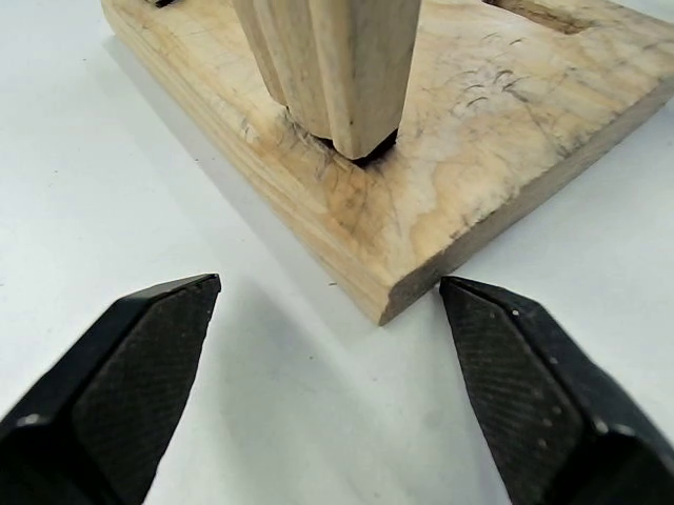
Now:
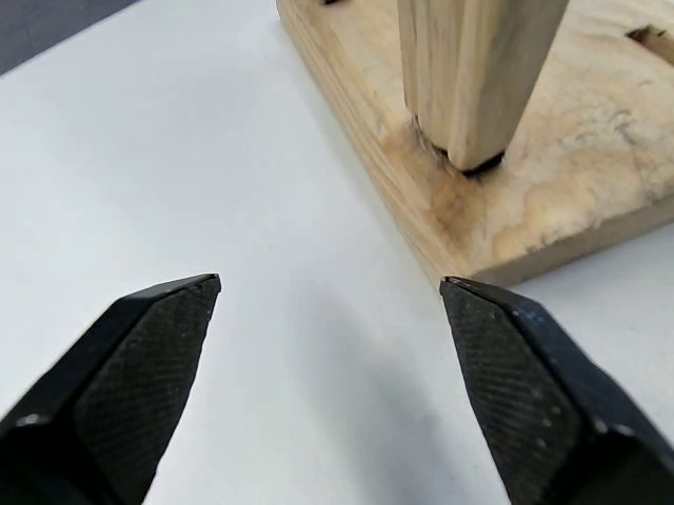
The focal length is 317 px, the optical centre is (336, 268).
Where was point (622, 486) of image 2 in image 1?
on the gripper
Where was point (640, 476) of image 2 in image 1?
on the gripper
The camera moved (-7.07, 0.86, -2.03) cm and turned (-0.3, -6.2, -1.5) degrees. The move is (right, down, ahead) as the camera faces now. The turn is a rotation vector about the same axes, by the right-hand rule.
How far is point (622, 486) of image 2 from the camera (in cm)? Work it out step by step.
Match in image 1: it moves with the camera, so can't triangulate
Depth by eye ~ 11.2 cm
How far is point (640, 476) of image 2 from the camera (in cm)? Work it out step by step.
Match in image 1: it moves with the camera, so can't triangulate
Depth by eye ~ 10.7 cm
